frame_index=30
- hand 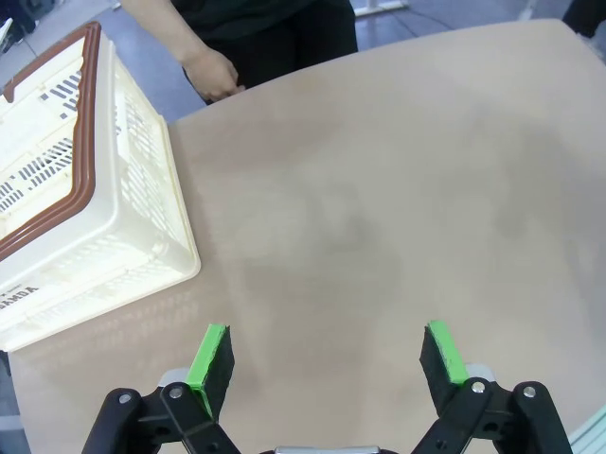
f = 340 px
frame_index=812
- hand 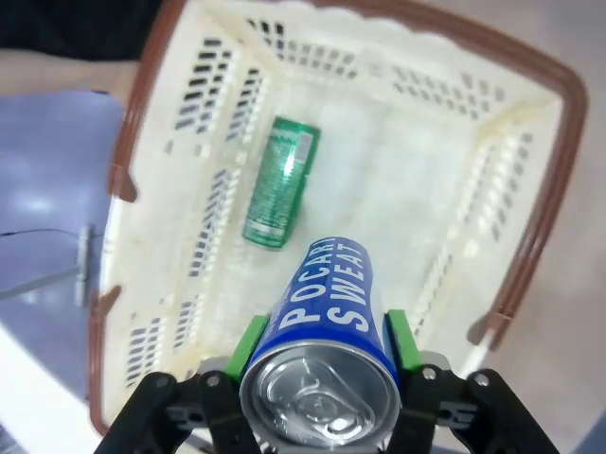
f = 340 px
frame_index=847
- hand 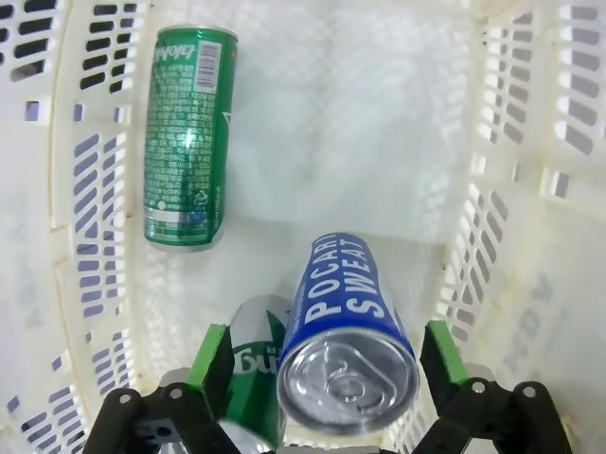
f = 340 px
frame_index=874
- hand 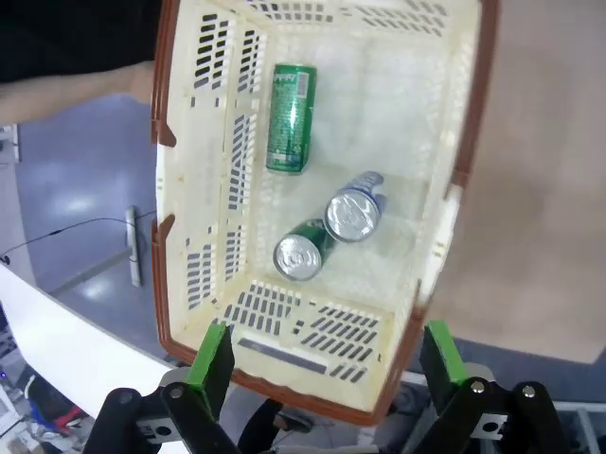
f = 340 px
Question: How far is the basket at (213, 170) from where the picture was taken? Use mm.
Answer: 363 mm

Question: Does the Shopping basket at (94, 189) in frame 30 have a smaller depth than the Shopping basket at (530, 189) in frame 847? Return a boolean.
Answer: false

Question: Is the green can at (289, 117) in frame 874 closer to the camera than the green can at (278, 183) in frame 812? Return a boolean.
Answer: false

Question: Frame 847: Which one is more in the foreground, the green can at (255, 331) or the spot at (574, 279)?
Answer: the spot at (574, 279)

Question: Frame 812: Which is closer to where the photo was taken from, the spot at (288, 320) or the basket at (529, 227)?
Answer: the spot at (288, 320)

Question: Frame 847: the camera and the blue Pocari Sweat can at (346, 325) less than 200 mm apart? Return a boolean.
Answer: true

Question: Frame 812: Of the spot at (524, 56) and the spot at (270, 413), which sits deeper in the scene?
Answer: the spot at (524, 56)

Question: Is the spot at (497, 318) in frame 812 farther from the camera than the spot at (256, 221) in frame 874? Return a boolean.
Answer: false

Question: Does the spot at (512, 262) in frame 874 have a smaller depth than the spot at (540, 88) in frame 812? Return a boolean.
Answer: false

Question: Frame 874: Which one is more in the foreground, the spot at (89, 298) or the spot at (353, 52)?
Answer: the spot at (353, 52)

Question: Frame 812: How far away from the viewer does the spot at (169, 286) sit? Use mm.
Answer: 309 mm

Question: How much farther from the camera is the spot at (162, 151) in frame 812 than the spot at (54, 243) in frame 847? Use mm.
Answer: 73 mm

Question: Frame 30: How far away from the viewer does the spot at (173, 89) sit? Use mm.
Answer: 1663 mm

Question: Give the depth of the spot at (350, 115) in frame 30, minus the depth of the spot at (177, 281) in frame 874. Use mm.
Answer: 80 mm

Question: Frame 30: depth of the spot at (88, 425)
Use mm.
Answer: 328 mm

